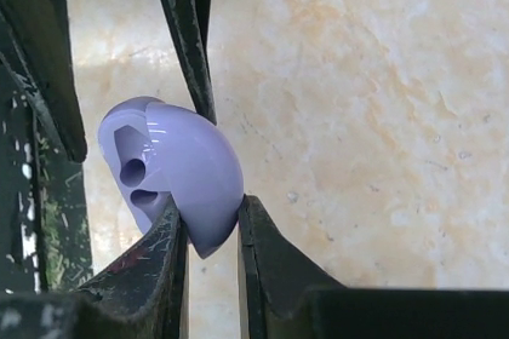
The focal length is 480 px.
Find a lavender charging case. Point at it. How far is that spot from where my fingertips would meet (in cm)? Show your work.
Where the fingertips would meet: at (221, 204), depth ~ 14.9 cm
Lavender charging case: at (163, 150), depth ~ 12.5 cm
Ahead = object depth - fingertip depth = 12.5 - 14.9 = -2.4 cm
Right of the fingertips ~ -1.5 cm
Down from the fingertips ~ -1.7 cm
Total distance = sqrt(ahead**2 + right**2 + down**2) = sqrt((-2.4)**2 + (-1.5)**2 + (-1.7)**2) = 3.3 cm
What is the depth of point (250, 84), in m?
0.404
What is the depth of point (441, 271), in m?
0.366
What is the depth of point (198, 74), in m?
0.148
